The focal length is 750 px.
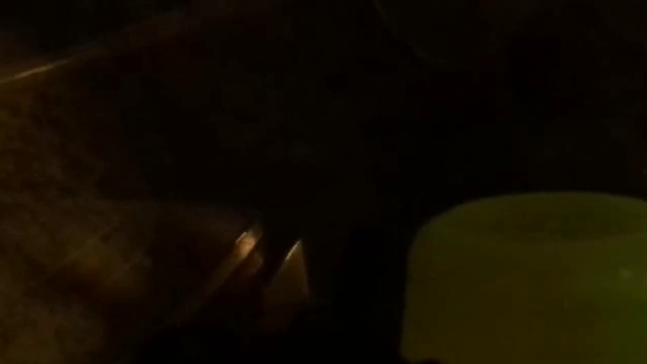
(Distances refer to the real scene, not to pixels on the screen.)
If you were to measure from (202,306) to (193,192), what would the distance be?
1.29 inches

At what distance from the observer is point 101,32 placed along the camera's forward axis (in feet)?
0.62

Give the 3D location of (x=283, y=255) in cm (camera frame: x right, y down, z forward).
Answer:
(-1.0, 1.9, 19.7)

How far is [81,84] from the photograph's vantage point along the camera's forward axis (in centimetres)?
19.5

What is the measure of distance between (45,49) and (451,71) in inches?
3.92

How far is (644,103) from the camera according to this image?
163mm

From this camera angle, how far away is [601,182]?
17.1cm

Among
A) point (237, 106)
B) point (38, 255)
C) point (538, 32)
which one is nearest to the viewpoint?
point (538, 32)

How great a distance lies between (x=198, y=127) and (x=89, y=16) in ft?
0.12

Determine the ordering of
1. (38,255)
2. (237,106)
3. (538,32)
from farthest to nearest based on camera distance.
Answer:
(38,255)
(237,106)
(538,32)

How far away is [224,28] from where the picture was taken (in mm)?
181

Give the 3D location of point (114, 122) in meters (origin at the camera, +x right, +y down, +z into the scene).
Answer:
(-0.051, -0.015, 0.196)

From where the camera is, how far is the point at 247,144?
190 millimetres

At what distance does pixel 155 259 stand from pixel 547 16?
11.8 centimetres

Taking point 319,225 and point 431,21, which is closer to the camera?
point 431,21

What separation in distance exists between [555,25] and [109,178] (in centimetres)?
11.8

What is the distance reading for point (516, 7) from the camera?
163 millimetres

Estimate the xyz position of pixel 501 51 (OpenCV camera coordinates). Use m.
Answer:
(0.040, -0.030, 0.167)

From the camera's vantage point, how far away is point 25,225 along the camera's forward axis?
0.697ft

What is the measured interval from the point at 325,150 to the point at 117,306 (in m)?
0.08

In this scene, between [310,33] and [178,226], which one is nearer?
[310,33]

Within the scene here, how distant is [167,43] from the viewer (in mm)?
186

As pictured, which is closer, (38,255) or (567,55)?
(567,55)
